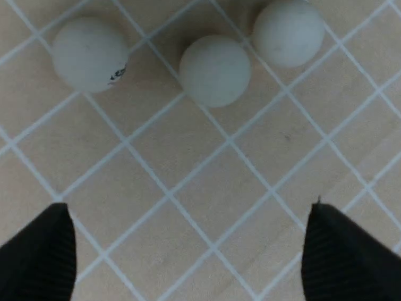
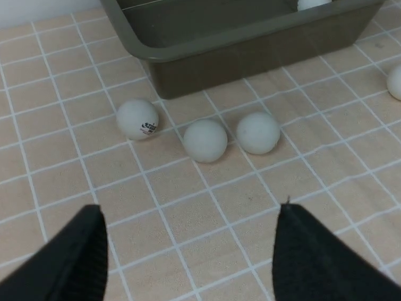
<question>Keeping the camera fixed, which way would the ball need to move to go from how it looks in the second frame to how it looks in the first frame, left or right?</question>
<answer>right</answer>
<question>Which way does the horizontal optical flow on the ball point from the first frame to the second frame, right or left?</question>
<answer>left</answer>
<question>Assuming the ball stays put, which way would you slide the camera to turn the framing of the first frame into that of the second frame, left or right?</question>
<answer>right</answer>
